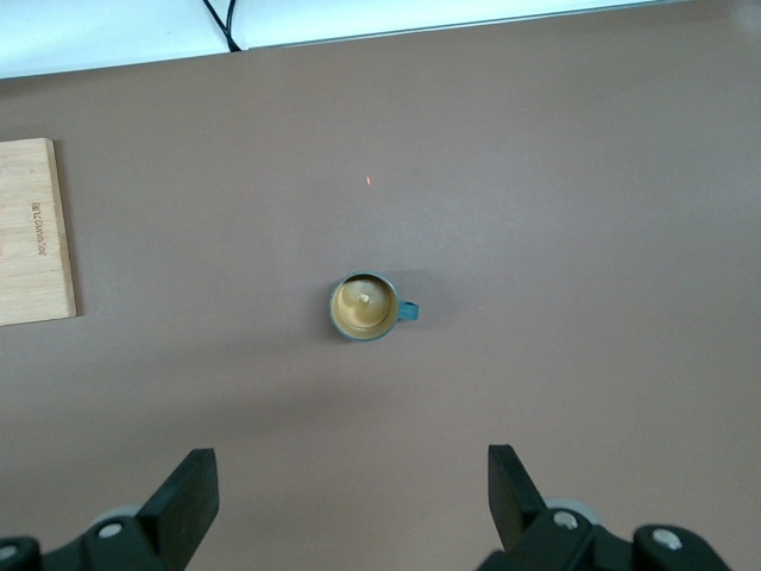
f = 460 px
**Question:** What's the grasp width for the cup (inches)? Reply in plain English.
**Answer:** 3.5 inches or so.

**Question:** What's the depth of the cup in this frame (inches)? Reply in plain English.
**Answer:** About 24.5 inches.

